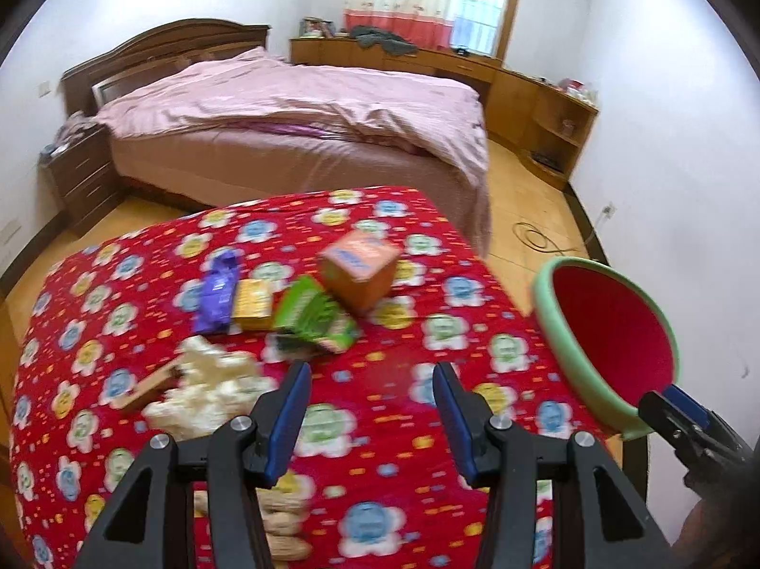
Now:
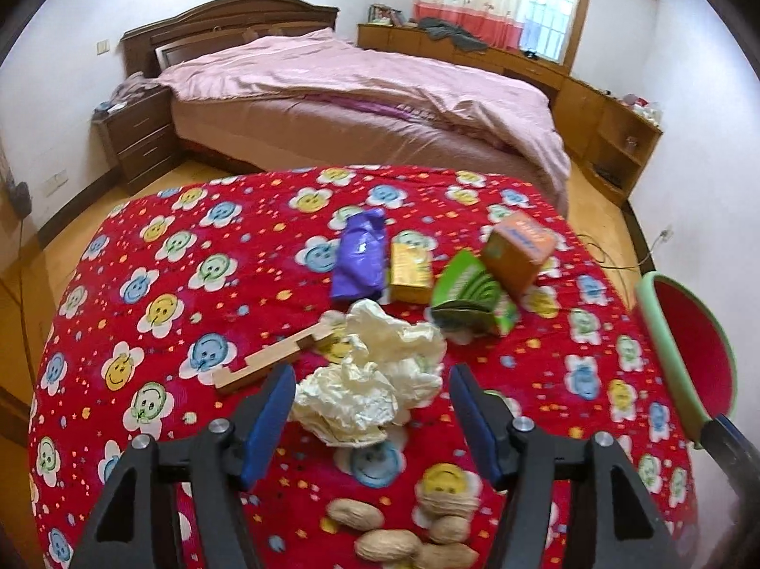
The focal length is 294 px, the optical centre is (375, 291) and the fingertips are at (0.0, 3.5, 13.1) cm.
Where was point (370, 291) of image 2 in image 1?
[216, 325]
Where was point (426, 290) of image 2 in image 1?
[264, 319]
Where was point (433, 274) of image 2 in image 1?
[274, 303]
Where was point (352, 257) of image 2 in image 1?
[206, 297]
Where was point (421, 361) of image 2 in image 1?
[237, 382]
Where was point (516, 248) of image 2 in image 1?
[342, 269]
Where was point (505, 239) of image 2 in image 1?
[332, 261]
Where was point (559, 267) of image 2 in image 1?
[424, 274]
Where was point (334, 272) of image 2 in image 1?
[197, 311]
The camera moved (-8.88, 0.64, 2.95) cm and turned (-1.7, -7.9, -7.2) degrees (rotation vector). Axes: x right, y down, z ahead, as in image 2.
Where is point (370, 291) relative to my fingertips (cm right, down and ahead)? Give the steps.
Same point in image 1: (216, 325)
Lens distortion: too large to triangulate
Depth ≈ 18.1 cm
Right of the camera = (x - centre x) · depth / focal length = (370 - 375) · 18.1 / 294 = -0.3 cm
Down from the camera = (y - centre y) · depth / focal length = (291 - 291) · 18.1 / 294 = 0.0 cm
Offset = (right, down, depth) - fingertips = (-0.3, 0.0, 18.1) - (0.0, 3.5, 13.1) = (-0.3, -3.5, 5.0) cm
Between the fingers? no
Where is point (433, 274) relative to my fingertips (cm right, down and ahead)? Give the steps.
Same point in image 1: (274, 303)
Lens distortion: small
Corrected for the turn = (274, 303) rotated by (1.7, 7.9, 7.2) degrees = (317, 284)
Shift in x = 317 - 433 = -116 px
Pixels from centre = 317 - 375 = -58 px
Depth = (focal length · move right - pixels from centre · move ahead) / shift = (294 · (-8.88) - (-58) · 2.95) / (-116) = (-2610.72 - (-171.1)) / (-116) = -2439.62 / (-116) = 21.0 cm
Right of the camera = (x - centre x) · depth / focal length = (433 - 375) · 21.0 / 294 = 4.1 cm
Down from the camera = (y - centre y) · depth / focal length = (274 - 291) · 21.0 / 294 = -1.2 cm
Offset = (right, down, depth) - fingertips = (4.1, -1.2, 21.0) - (0.0, 3.5, 13.1) = (4.1, -4.7, 7.9) cm
Between the fingers? no
